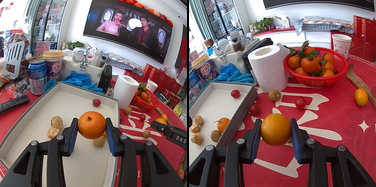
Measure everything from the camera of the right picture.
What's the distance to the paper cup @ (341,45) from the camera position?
about 27.4 cm

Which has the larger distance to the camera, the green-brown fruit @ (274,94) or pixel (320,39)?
pixel (320,39)

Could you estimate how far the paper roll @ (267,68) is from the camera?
about 21.4 cm

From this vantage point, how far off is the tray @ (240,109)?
about 20.1 cm

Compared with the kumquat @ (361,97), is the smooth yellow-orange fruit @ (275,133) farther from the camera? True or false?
false

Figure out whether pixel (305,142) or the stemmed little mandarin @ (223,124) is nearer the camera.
pixel (305,142)

